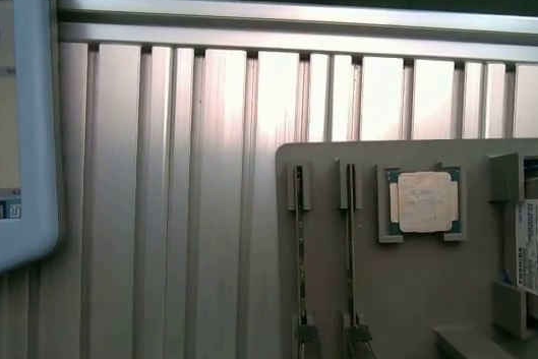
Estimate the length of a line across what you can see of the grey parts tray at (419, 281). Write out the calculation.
Actual size ~ 16.7 cm
Edge pixels: (280, 261), (502, 256)
Size in the image = sqrt((502 - 280)**2 + (261 - 256)**2) = 222 px
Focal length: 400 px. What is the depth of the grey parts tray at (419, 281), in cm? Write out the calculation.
Distance from the camera = focal length * actual size / size in the image = 400 * 16.7 / 222 = 30.1 cm
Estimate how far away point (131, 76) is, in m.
0.302
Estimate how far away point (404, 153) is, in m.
0.300
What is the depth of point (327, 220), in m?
0.298
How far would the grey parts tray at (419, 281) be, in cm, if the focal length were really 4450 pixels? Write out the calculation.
Distance from the camera = focal length * actual size / size in the image = 4450 * 16.7 / 222 = 334.8 cm
